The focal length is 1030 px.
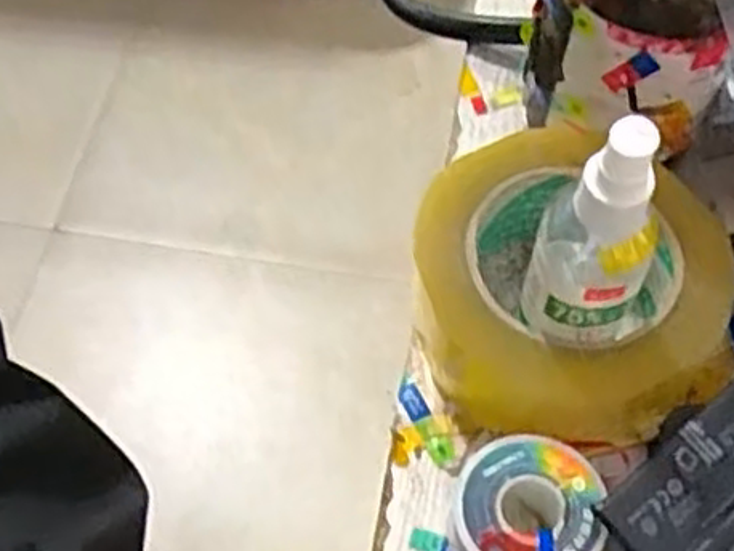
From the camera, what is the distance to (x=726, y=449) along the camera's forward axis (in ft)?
1.17

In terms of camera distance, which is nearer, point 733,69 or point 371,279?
point 733,69

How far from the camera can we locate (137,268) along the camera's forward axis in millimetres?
1320

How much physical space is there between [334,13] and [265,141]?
23.3 cm

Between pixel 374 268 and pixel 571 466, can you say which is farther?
pixel 374 268

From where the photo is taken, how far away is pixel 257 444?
1111 mm

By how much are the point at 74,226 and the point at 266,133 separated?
0.27 metres

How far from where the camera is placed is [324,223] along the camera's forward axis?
131.7 centimetres

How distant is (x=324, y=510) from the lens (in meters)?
1.05

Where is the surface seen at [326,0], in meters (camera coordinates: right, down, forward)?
(-0.057, -0.390, 1.487)

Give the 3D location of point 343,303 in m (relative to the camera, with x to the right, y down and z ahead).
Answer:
(-0.029, 0.035, 1.279)

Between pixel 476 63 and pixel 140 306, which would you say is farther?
pixel 140 306

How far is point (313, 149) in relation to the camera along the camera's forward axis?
134.8cm

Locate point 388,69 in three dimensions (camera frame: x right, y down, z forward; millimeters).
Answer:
(30, -277, 1403)

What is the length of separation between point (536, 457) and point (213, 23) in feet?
3.98

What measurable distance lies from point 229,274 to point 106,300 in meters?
0.15

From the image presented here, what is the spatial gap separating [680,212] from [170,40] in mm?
1192

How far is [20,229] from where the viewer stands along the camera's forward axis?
4.271ft

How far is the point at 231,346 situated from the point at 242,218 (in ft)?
0.56

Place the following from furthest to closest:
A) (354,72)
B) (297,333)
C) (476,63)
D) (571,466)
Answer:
(354,72) > (297,333) > (476,63) > (571,466)

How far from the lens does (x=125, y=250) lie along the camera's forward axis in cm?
132.4

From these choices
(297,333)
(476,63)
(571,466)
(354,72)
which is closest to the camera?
(571,466)

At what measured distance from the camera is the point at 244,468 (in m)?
1.11
